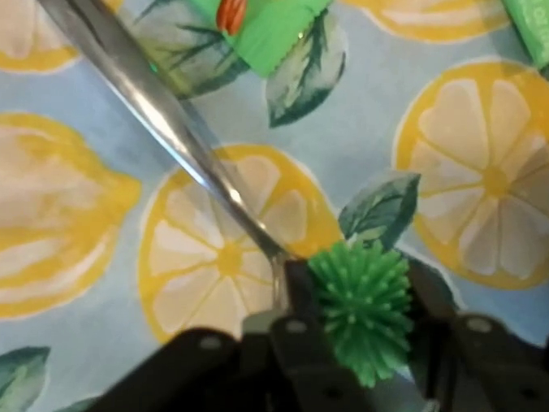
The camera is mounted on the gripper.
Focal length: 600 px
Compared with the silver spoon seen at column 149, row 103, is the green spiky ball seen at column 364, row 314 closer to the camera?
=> Yes.
